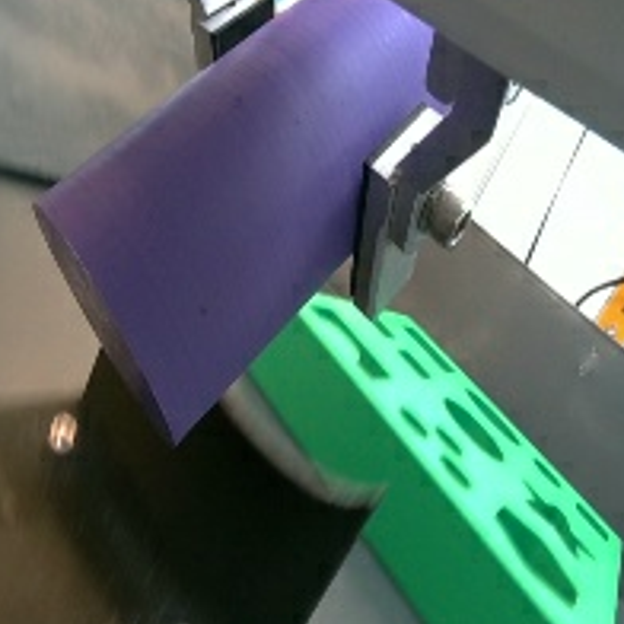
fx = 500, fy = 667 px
- the spot at pixel (367, 440) depth value (mm): 287
- range to the spot at pixel (205, 154) (mm): 103
- depth reading for the spot at pixel (345, 386) (mm): 297
- closest between the spot at pixel (530, 335) and the spot at pixel (170, 122): spot at pixel (170, 122)
- real distance the spot at pixel (530, 335) to the spot at pixel (380, 167) (mm): 480
- the spot at pixel (170, 122) ↔ the spot at pixel (345, 386) distance (mm): 207
